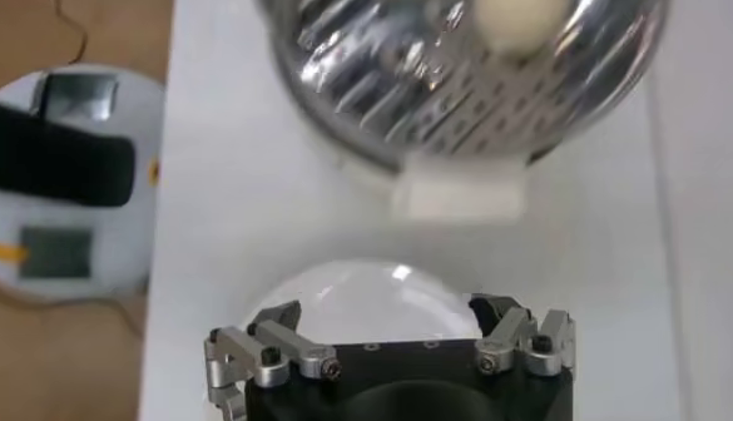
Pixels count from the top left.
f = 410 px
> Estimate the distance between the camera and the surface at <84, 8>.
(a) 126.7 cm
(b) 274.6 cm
a
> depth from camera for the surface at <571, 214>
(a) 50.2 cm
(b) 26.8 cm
a
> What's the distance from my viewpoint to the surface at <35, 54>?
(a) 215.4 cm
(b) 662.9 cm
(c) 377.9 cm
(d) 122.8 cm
d
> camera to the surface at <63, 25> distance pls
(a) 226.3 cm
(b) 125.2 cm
b
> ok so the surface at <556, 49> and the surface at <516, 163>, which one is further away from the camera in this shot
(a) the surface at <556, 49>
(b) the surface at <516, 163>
a
